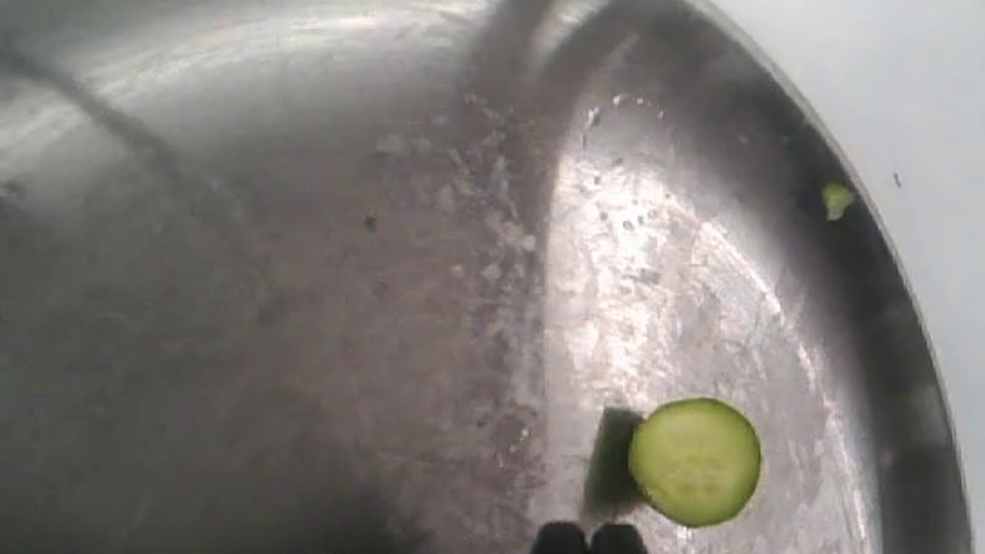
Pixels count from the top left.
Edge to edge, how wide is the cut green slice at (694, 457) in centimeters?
2.2 centimeters
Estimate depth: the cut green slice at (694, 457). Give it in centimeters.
15.5 centimeters
